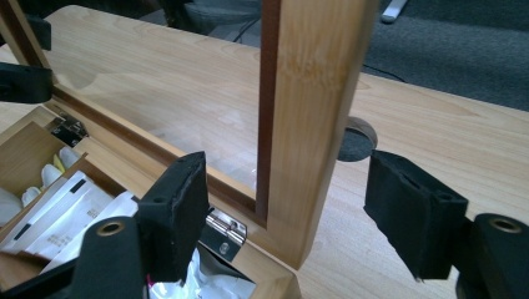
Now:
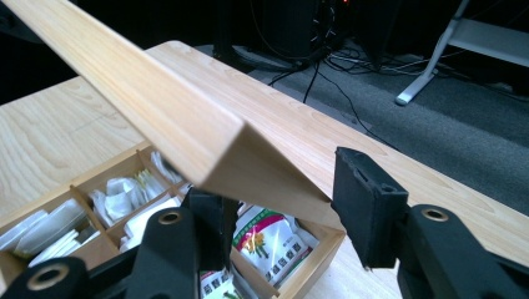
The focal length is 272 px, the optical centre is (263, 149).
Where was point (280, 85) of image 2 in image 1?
[248, 36]
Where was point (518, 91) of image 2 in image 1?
out of view
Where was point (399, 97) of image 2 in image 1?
[385, 14]
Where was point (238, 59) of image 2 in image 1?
[196, 18]
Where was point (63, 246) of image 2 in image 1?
out of view
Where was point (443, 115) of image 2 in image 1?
[439, 22]
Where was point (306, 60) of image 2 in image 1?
out of view
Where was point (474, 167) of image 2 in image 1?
[484, 73]
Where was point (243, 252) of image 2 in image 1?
out of view
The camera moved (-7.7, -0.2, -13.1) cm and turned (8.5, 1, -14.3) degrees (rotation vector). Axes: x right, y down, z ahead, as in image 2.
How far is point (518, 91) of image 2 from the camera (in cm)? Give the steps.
Match in image 1: out of view, so can't triangulate
Estimated depth ≈ 168.1 cm
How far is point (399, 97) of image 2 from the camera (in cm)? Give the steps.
Match in image 1: (385, 14)
Lens distortion: small
With the camera's turn undone = (385, 14) rotated by (-8.5, -1, 14.3) degrees = (396, 93)
Disparity in y = 93 - 97 = -4 px, too small to triangulate
Estimated depth ≈ 157.6 cm
